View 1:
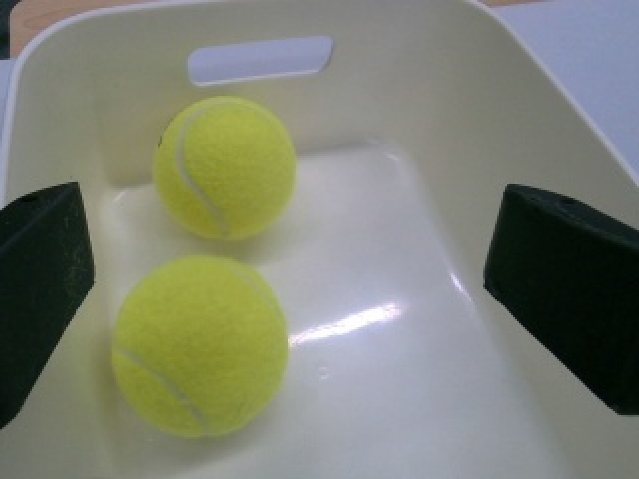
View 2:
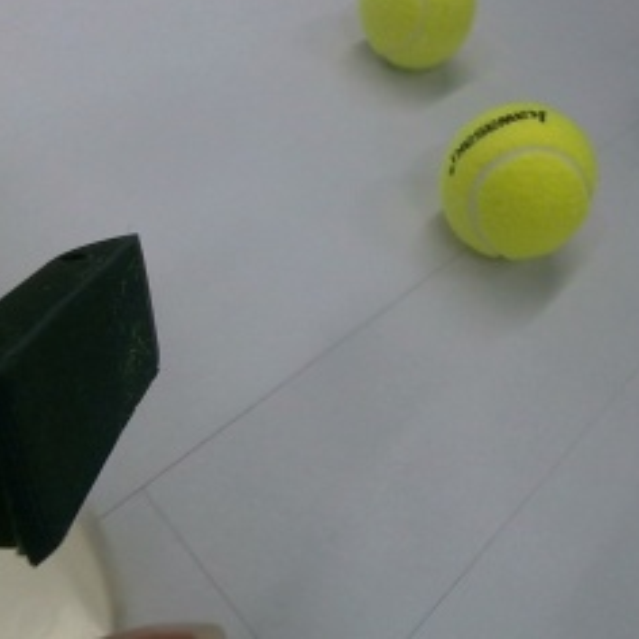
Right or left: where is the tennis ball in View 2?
right
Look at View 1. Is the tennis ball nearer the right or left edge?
left
